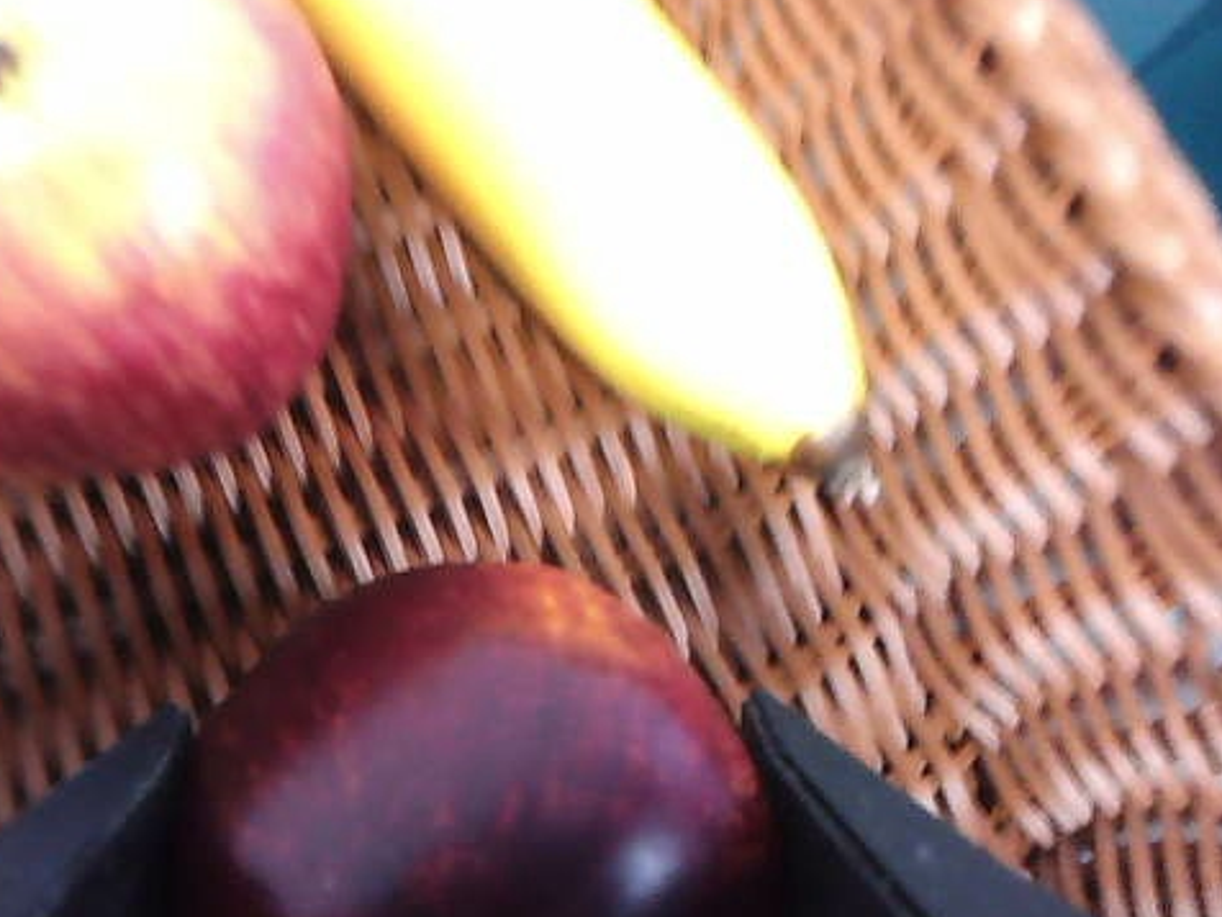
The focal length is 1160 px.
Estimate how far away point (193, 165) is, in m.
0.117
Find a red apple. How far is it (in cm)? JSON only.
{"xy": [21, 155], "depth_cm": 11.2}
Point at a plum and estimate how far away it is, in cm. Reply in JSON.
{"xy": [478, 823], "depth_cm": 9.6}
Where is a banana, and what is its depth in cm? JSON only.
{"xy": [532, 129], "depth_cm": 14.6}
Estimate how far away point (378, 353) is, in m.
0.180
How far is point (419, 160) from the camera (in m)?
0.161
